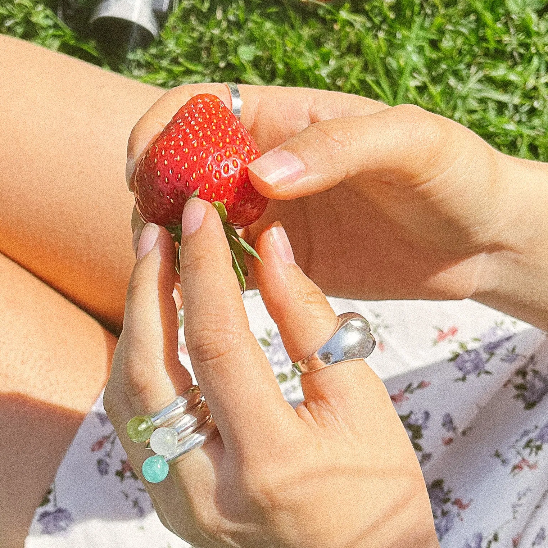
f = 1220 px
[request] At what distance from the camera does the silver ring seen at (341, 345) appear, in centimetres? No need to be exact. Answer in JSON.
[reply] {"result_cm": 33}
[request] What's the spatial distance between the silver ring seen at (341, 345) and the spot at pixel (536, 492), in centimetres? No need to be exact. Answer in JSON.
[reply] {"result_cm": 11}
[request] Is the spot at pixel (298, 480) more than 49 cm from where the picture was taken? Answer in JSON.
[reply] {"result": false}
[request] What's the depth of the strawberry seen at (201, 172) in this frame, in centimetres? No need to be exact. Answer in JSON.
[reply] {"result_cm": 35}
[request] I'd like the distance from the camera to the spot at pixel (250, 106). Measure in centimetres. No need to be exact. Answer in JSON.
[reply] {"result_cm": 41}
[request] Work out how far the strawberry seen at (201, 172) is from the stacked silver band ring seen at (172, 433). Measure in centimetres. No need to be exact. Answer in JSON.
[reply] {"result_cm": 8}
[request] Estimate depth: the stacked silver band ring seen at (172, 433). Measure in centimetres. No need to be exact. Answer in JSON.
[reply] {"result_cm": 32}
